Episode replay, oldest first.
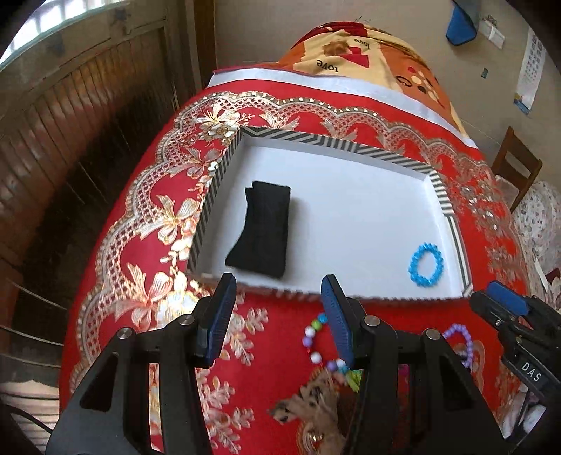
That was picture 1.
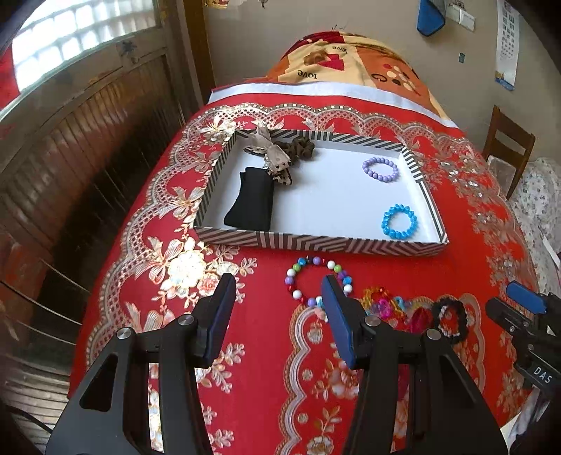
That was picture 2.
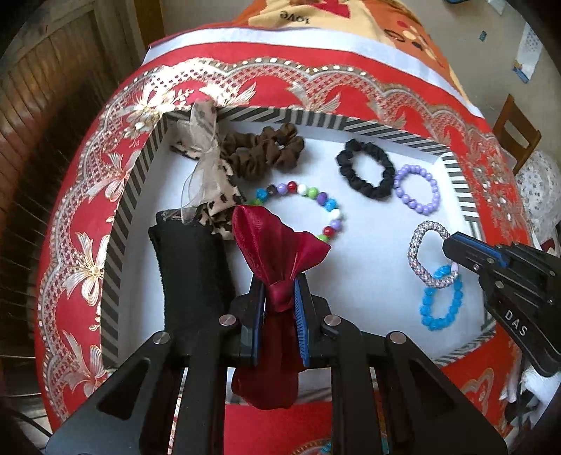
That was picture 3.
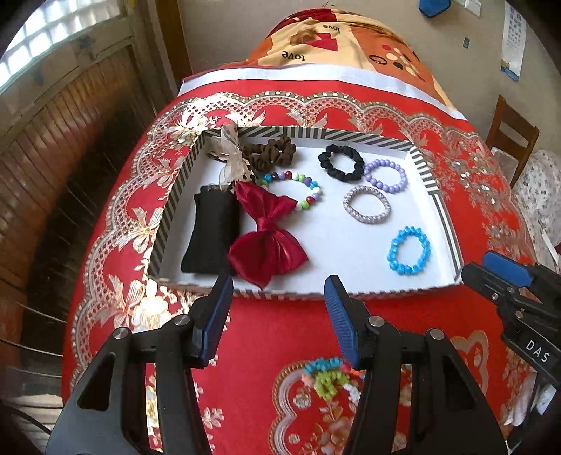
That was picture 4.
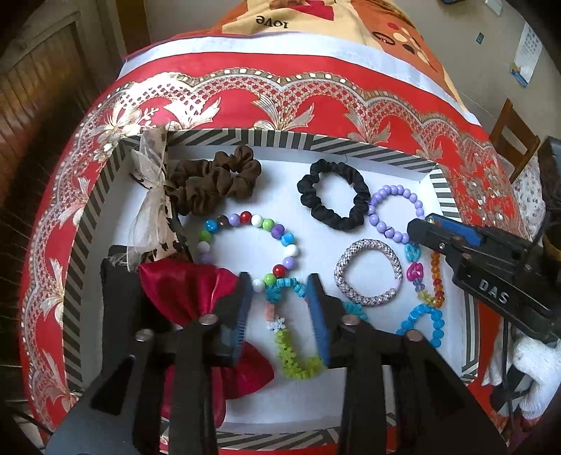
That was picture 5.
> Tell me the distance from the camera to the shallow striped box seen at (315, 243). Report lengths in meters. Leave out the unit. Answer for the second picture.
0.239
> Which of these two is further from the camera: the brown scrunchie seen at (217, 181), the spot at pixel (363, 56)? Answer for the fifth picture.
spot at pixel (363, 56)
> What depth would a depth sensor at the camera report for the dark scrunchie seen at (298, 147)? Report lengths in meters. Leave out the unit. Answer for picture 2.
0.346
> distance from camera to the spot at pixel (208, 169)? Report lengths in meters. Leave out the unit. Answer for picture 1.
0.289
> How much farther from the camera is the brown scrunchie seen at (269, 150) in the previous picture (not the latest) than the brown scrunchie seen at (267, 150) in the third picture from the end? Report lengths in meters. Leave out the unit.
0.099
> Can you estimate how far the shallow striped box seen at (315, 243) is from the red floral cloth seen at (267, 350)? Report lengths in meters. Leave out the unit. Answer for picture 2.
0.128
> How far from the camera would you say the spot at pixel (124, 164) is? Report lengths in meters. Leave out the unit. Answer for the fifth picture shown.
0.162
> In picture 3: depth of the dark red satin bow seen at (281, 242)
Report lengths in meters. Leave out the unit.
0.117
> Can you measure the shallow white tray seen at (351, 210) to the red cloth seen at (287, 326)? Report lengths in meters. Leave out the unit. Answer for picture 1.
0.161
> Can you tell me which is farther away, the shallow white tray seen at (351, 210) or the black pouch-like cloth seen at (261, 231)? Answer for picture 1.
shallow white tray
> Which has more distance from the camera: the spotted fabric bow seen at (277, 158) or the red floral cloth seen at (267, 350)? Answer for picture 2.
spotted fabric bow
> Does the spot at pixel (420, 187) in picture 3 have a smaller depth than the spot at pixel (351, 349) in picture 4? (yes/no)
no
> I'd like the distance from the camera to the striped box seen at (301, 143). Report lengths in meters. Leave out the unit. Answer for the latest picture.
0.176
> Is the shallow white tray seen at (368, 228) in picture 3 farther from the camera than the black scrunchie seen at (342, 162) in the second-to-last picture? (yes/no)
no
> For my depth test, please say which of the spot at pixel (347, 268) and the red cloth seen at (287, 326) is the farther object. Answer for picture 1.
spot at pixel (347, 268)
